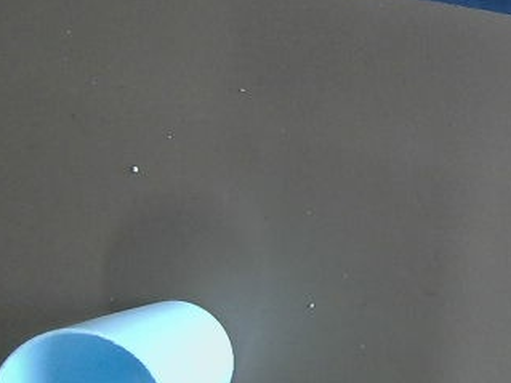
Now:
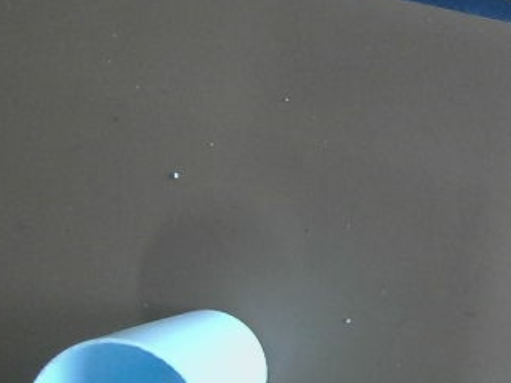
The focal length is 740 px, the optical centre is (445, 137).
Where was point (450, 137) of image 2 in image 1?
[405, 120]
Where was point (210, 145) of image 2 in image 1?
[168, 137]
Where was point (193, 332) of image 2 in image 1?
[156, 322]
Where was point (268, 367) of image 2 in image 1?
[234, 354]
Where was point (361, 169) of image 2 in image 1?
[318, 155]
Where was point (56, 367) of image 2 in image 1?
[19, 359]
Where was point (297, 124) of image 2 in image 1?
[253, 113]
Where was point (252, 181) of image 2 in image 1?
[211, 172]
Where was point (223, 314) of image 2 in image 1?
[187, 304]
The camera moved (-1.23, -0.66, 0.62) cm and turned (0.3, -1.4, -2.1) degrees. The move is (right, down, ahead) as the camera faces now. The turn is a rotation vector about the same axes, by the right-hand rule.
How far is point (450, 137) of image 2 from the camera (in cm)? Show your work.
Same point in image 1: (405, 120)
Lens distortion: small
With the camera's turn undone = (405, 120) rotated by (-0.3, 1.4, 2.1) degrees = (424, 123)
Disparity in x = 424 − 450 = -26 px
Pixels from centre = 424 − 445 = -21 px
Depth = (focal length × move right − pixels from centre × move ahead) ÷ disparity = (740 × (-1.23) − (-21) × 0.62) ÷ (-26) = (-910.2 − (-13.02)) ÷ (-26) = -897.18 ÷ (-26) = 34.5 cm
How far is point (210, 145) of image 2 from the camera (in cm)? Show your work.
Same point in image 1: (168, 137)
Lens distortion: small
With the camera's turn undone = (168, 137) rotated by (-0.3, 1.4, 2.1) degrees = (189, 131)
Disparity in x = 189 − 210 = -21 px
Pixels from centre = 189 − 445 = -256 px
Depth = (focal length × move right − pixels from centre × move ahead) ÷ disparity = (740 × (-1.23) − (-256) × 0.62) ÷ (-21) = (-910.2 − (-158.72)) ÷ (-21) = -751.48 ÷ (-21) = 35.8 cm
